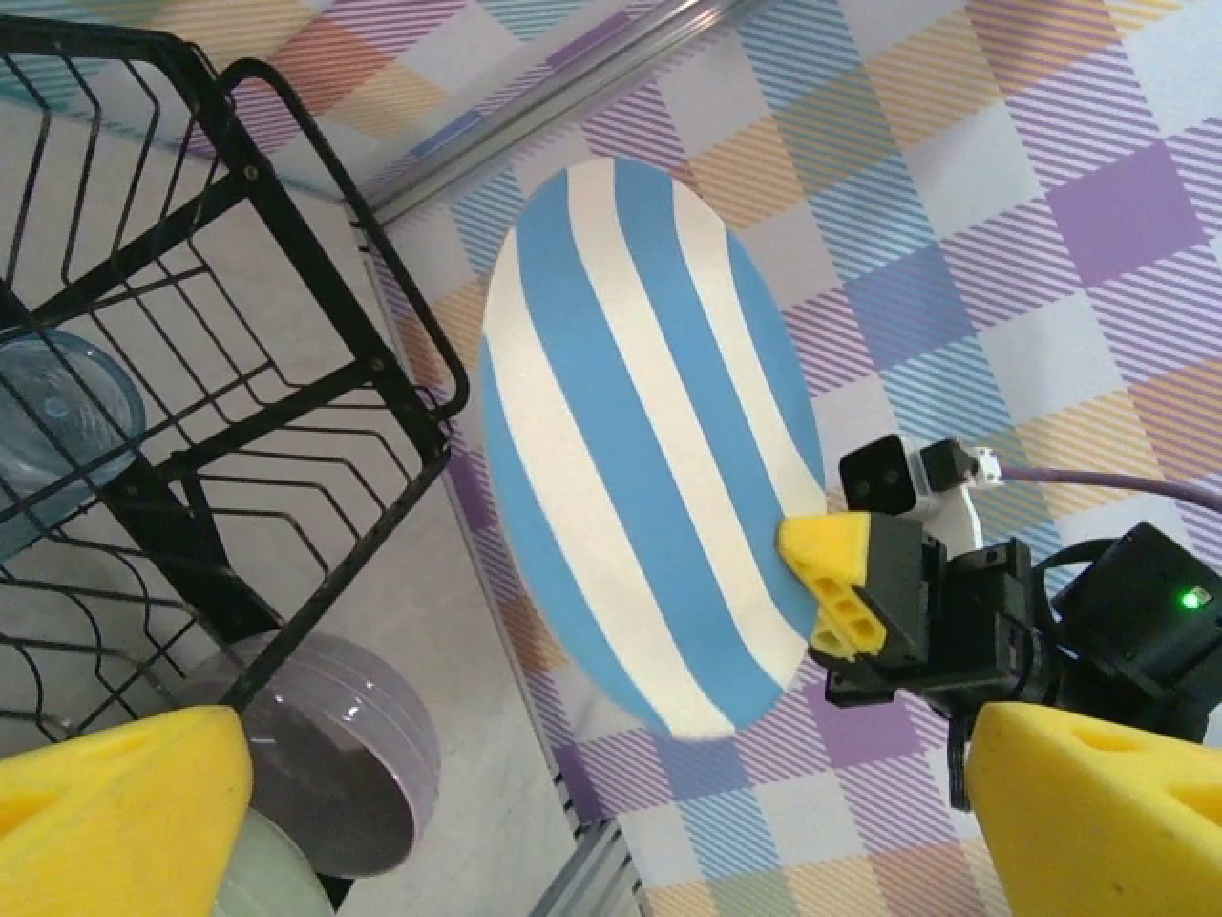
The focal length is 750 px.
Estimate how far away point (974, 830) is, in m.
0.70
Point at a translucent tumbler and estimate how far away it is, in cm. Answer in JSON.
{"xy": [58, 430], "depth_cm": 28.8}
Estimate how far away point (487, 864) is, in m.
0.63
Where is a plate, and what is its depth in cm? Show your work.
Position in the image: (640, 440)
Edges: (596, 159), (712, 739)
Size in pixels = sqrt((712 - 596)**2 + (739 - 159)**2) = 591 px
True size ~ 19.1 cm
Distance from the camera = focal length * true size / size in pixels = 750 * 19.1 / 591 = 24.2 cm
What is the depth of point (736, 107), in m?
0.72
